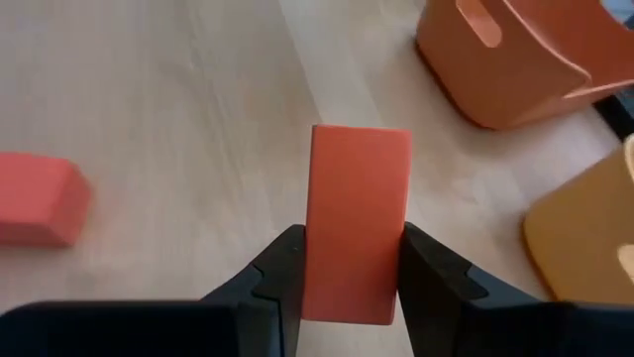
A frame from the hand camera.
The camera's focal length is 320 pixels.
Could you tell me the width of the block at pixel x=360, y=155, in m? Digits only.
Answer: 0.028
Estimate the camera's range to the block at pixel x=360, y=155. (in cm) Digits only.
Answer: 9.1
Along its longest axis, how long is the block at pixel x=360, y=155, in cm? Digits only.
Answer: 5.5
